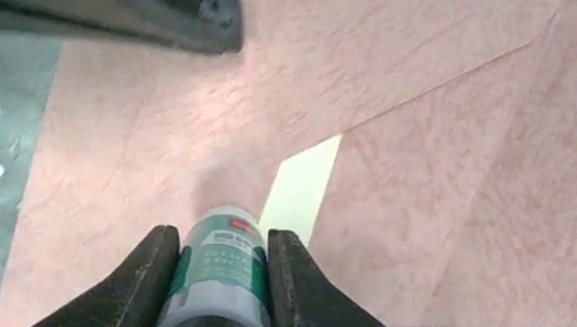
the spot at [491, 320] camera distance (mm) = 182
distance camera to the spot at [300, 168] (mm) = 167
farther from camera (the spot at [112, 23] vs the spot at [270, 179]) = spot at [270, 179]
